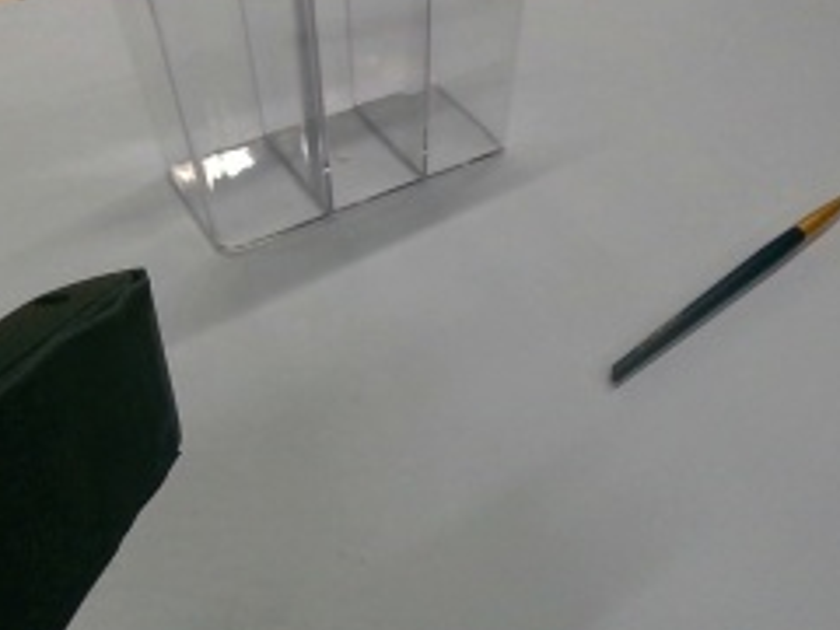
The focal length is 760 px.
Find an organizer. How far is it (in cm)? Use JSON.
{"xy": [330, 61], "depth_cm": 23.6}
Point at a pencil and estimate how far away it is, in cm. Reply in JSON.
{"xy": [778, 250], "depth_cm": 28.6}
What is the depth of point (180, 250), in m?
0.270
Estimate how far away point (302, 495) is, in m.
0.213
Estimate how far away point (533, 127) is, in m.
0.331
